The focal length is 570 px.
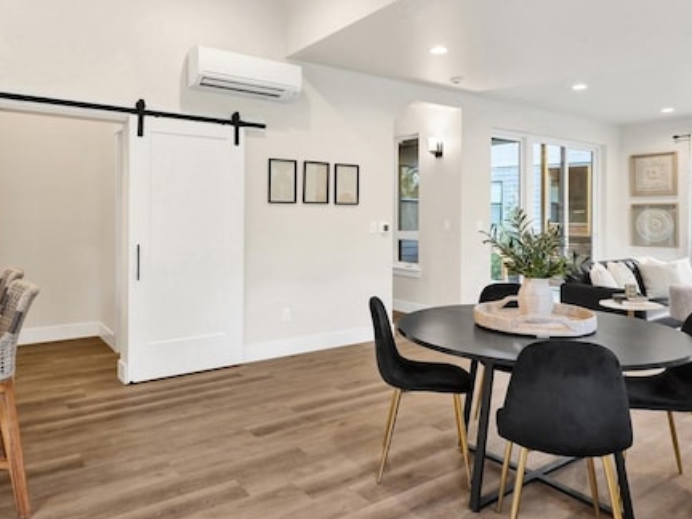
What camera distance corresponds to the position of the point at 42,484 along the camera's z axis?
2575 mm

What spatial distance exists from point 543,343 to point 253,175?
136 inches

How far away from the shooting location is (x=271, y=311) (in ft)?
16.5

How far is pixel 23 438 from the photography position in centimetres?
312

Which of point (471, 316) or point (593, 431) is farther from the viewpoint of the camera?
point (471, 316)

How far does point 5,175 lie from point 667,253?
8302mm

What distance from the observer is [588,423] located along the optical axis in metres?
1.82

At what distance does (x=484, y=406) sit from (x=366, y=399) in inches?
63.0

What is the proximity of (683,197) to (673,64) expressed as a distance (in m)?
3.35

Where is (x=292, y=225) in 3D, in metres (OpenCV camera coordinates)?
(-0.48, -0.30, 5.11)

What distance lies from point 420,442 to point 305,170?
112 inches

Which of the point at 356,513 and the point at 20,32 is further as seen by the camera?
the point at 20,32

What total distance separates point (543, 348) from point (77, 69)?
11.9 feet

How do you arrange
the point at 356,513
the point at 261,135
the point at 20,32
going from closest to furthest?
the point at 356,513, the point at 20,32, the point at 261,135

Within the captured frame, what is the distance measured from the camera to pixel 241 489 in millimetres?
2544

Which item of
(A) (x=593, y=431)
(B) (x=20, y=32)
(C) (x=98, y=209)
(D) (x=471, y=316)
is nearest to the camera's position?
(A) (x=593, y=431)

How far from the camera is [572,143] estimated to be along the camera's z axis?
26.4 feet

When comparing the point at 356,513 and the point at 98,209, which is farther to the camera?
the point at 98,209

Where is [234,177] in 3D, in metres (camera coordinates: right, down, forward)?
(-0.90, -0.66, 4.66)

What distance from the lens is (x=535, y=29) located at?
4192 millimetres

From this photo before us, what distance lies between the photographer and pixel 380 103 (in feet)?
18.5

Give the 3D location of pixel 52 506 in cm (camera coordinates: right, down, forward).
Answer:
(-124, 105, 237)

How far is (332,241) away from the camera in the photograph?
5.36m
